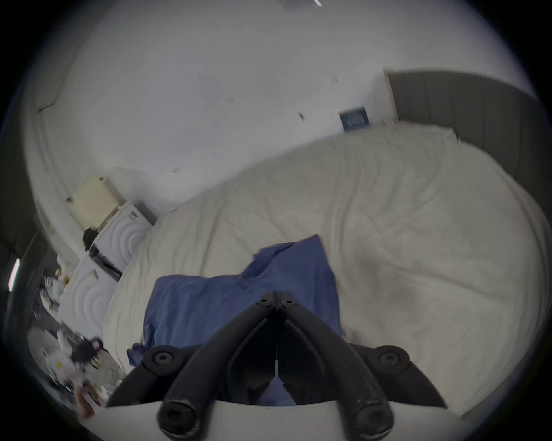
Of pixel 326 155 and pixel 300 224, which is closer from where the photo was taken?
pixel 300 224

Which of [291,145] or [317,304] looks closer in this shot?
[317,304]

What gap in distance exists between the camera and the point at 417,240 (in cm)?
23.5

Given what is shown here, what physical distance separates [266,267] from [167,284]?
0.392 metres

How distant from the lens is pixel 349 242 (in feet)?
1.025

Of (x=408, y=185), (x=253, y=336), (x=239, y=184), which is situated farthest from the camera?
(x=239, y=184)

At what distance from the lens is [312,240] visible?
35.0 centimetres

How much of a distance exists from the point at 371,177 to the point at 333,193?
13.2cm

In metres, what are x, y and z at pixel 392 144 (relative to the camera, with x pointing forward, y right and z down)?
(0.495, 0.462, -0.303)

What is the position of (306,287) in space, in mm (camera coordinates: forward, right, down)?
(274, 54, 119)

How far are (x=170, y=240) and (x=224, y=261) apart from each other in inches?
19.77

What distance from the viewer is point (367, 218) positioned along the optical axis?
33.1cm

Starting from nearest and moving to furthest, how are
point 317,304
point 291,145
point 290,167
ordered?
point 317,304 < point 290,167 < point 291,145

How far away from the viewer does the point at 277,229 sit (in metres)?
0.442

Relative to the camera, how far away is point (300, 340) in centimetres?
6.3

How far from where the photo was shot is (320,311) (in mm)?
231

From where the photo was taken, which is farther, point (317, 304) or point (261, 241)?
point (261, 241)

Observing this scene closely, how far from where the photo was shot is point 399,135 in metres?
0.517

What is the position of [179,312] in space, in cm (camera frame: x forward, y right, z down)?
(34.6, -25.9, 24.8)

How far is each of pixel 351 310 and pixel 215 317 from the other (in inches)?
11.06

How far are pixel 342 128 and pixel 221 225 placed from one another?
885 mm

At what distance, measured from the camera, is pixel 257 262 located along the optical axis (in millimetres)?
361

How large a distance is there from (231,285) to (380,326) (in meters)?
0.315
